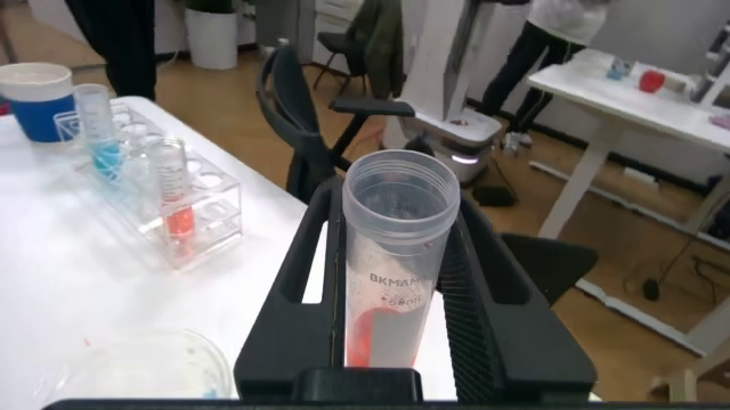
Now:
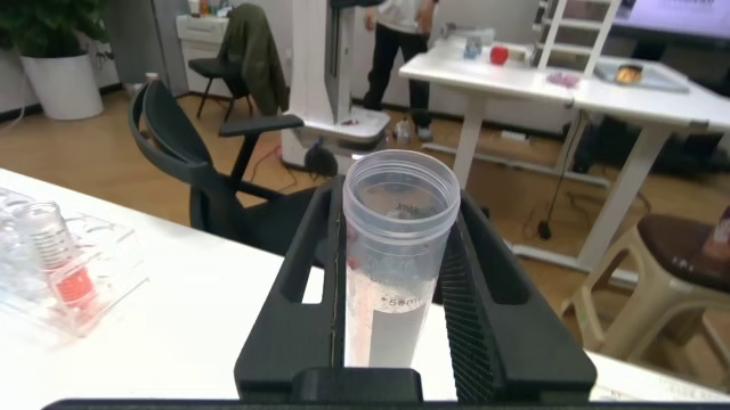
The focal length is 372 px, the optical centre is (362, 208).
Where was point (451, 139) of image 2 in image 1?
[565, 163]
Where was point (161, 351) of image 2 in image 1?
[237, 303]
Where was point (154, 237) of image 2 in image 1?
[254, 193]
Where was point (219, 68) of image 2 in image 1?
[344, 45]
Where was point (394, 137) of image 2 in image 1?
[500, 147]
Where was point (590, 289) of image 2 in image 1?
[696, 376]
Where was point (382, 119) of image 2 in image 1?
[493, 125]
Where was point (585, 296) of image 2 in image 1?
[688, 381]
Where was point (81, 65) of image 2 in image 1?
[229, 22]
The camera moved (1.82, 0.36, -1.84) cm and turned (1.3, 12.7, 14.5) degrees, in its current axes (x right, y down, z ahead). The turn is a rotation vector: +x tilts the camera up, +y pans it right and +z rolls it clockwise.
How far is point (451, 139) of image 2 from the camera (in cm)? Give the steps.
Match in image 1: (565, 163)
Lens distortion: small
Without the rotation = (565, 163) rotated by (-1.3, -12.7, -14.5) degrees = (454, 140)
Shift in x = 454 - 451 = 3 px, too small to triangulate
Estimated depth: about 277.2 cm
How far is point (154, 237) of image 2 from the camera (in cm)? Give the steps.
Match in image 1: (254, 193)
Lens distortion: small
Without the rotation = (254, 193) rotated by (-1.3, -12.7, -14.5) degrees = (158, 242)
Shift in y = 242 - 237 = 5 px, too small to triangulate
Estimated depth: about 46.2 cm
